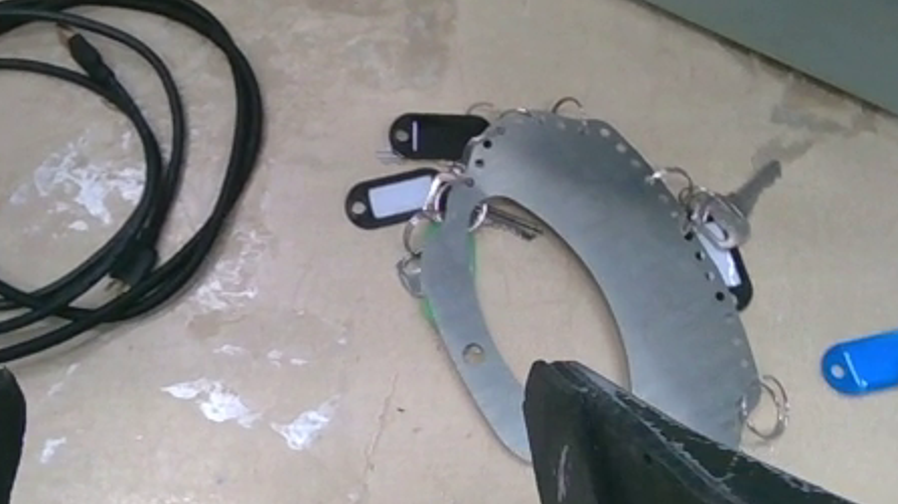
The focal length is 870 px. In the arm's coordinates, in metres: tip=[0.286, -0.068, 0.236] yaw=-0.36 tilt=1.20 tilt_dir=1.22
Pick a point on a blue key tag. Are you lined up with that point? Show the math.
Blue key tag: at (880, 361)
Spot straight below the gripper: (329, 481)
Error right in the picture ≈ 0.234 m
Error up in the picture ≈ 0.046 m
Picture right, in the arm's axes = (cos(yaw), sin(yaw)) = (cos(-0.36), sin(-0.36)) = (0.936, -0.352)
Picture up, in the arm's axes = (-sin(yaw), cos(yaw)) = (0.352, 0.936)
Move = error right × picture right + error up × picture up = 0.234 × (0.936, -0.352) + 0.046 × (0.352, 0.936) = (0.235, -0.039) m
Target = tip + move = (0.286, -0.068) + (0.235, -0.039) = (0.521, -0.107) m
Distance to move = √(0.235² + (-0.039)²) = 0.238 m
Lined up (within 0.02 m)? 0.238 ≥ 0.02, so no
